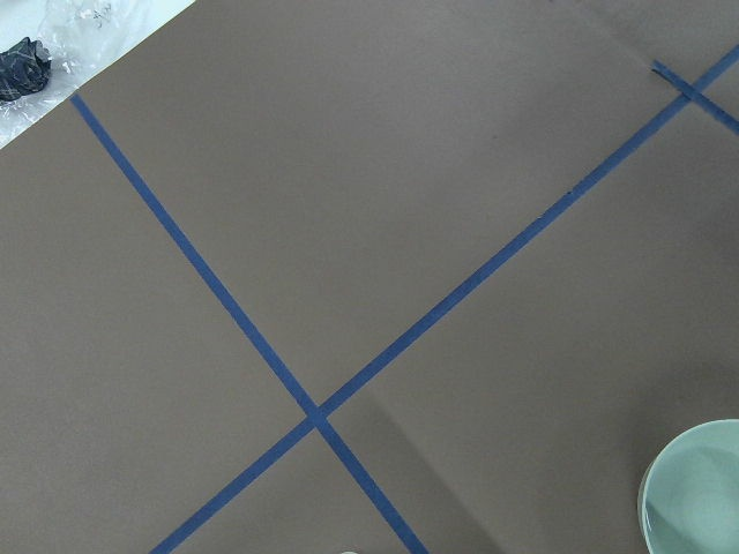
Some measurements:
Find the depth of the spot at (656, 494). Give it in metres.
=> 0.357m.
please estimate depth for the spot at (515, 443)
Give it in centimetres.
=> 37.9cm.
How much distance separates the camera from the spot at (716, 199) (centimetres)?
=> 41.0cm, roughly.
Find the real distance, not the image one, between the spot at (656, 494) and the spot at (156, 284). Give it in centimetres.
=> Best guess: 40.8cm.
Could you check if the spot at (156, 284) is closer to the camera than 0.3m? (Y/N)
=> N
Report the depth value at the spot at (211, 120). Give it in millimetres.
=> About 494mm from the camera.
